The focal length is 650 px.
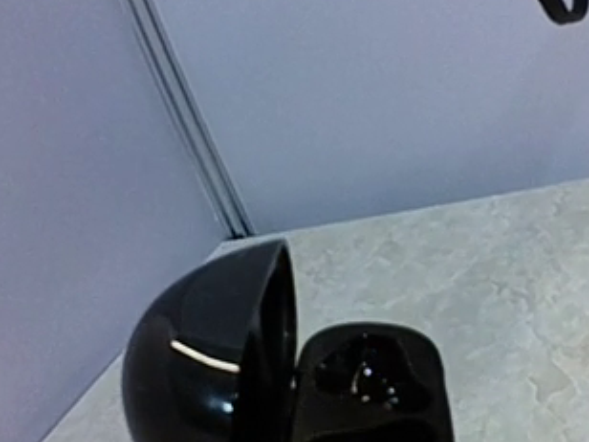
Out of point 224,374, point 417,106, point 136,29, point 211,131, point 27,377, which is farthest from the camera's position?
point 211,131

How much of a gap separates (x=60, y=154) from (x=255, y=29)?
1.010ft

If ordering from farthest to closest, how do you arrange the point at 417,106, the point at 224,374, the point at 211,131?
the point at 211,131 > the point at 417,106 > the point at 224,374

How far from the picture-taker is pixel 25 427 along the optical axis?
657 millimetres

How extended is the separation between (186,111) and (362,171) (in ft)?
0.918

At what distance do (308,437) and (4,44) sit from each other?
0.755m

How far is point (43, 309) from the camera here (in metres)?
0.708

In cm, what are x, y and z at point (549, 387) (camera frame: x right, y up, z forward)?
(18.3, -12.3, 43.8)

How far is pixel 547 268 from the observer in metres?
0.571

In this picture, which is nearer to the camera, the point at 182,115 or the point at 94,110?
the point at 94,110

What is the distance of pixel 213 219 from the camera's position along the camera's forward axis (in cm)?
99.8

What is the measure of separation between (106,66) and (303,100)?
10.83 inches

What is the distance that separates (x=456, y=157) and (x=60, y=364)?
1.813 ft

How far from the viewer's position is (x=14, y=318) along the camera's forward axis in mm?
673

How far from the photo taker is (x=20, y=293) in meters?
0.686

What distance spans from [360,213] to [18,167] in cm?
47.3

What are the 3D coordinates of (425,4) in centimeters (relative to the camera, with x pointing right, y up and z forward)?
(15.5, 25.8, 73.8)

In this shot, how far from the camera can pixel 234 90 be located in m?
0.919

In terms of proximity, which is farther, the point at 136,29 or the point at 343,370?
the point at 136,29

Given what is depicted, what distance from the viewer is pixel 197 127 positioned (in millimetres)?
967

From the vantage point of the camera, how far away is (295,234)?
2.894 ft

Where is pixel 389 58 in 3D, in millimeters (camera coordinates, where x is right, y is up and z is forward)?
(118, 204, 794)

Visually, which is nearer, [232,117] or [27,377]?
[27,377]
